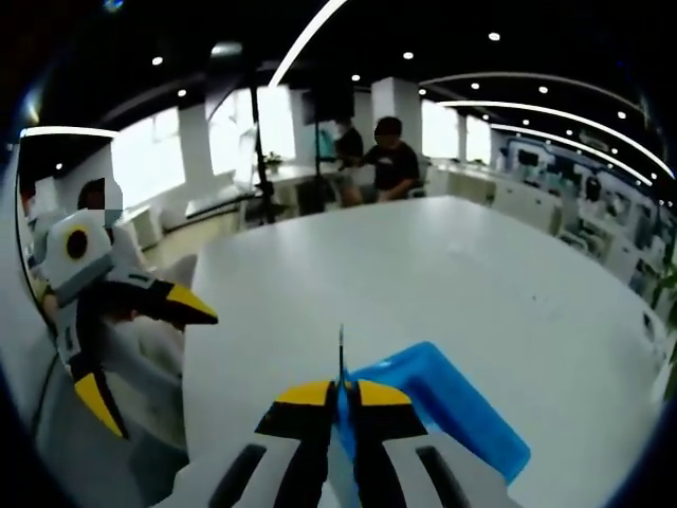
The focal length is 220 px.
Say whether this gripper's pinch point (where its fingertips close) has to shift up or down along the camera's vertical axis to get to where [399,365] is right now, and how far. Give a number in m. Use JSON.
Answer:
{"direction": "down", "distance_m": 0.033}

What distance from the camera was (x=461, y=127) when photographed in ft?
13.199

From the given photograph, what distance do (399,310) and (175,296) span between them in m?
0.298

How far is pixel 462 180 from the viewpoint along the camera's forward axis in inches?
103.34

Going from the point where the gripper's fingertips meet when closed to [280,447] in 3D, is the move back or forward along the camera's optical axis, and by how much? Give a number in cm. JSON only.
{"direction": "back", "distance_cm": 7.8}

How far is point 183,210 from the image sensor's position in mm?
3248

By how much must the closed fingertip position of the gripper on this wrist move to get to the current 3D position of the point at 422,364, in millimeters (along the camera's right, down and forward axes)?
(83, 39, 89)

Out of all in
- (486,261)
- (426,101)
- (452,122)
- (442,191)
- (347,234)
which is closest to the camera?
(486,261)

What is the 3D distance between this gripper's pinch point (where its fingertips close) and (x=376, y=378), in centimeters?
8.8

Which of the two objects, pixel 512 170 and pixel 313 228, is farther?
pixel 512 170

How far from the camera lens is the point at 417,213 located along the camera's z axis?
29.82 inches

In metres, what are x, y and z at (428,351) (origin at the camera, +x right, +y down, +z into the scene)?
(0.089, 0.083, 0.205)

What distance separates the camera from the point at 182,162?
285.7 cm

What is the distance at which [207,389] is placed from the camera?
0.213 m

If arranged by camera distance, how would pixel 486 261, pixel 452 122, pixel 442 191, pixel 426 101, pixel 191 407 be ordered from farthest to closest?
pixel 452 122
pixel 426 101
pixel 442 191
pixel 486 261
pixel 191 407

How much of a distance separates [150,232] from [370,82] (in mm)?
4579

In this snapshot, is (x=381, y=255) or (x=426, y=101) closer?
(x=381, y=255)

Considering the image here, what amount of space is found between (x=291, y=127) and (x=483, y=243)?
13.238 feet

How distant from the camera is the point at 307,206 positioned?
2.595m

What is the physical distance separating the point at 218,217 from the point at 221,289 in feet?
12.635

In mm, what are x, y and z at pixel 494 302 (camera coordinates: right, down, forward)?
(273, 56, 328)

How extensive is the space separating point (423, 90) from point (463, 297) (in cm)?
476.6

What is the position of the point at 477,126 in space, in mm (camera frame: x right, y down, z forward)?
(3489, -3685, 4043)

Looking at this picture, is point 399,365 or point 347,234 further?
point 347,234

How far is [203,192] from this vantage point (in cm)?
330.0

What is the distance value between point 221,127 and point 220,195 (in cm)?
345.7

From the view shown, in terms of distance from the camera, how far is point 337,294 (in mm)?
379
